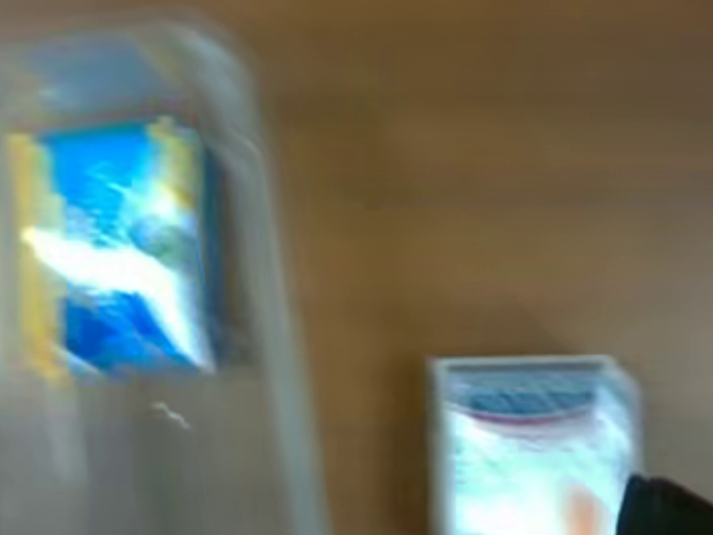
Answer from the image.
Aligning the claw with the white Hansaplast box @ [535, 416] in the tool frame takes 9.5 cm to the right and 11.2 cm down.
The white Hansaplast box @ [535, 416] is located 22.2 cm from the end effector's fingertips.
